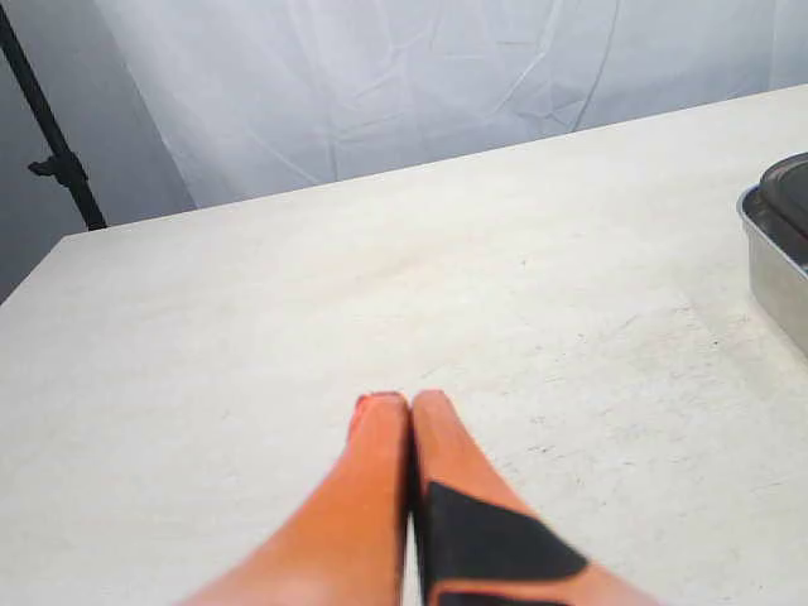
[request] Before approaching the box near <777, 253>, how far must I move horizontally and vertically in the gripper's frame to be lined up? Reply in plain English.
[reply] The alignment correction needed for the box near <777, 253> in the end effector's frame is 20.0 cm right and 3.6 cm down.
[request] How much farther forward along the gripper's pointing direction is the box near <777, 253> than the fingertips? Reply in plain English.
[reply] Ignoring sideways offset, the box near <777, 253> is ahead of the fingertips along the gripper's axis by 22.1 cm.
